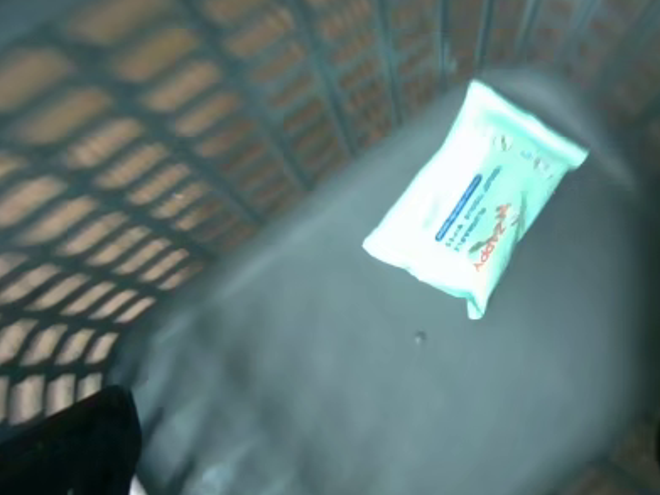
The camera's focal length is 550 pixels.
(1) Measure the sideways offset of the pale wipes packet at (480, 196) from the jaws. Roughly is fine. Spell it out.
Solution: Five centimetres to the right
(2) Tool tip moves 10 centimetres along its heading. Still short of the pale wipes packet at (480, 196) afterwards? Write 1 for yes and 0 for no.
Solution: 1
